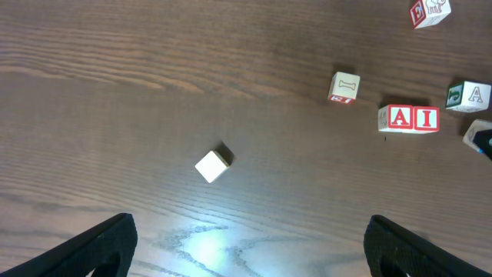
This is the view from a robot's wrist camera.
how much to nudge the hand left or right for the pale cube at pixel (344, 88)
In centimetres, please. Round it.
I'd say 12 cm right.

How far do the fingertips need to slide left or right to match up with the plain wood block at pixel (212, 165)? In centimetres, please. Round it.
For the plain wood block at pixel (212, 165): 4 cm left.

how far ahead of the gripper tips is the pale cube at pixel (344, 88) along its axis
In centimetres, please. Round it.
Looks like 24 cm.

